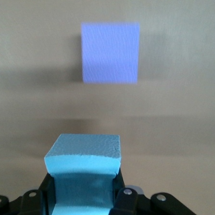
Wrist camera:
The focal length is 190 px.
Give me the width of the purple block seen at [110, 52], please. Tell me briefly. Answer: Something like 58 mm.
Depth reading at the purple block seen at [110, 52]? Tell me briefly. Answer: Maybe 190 mm.
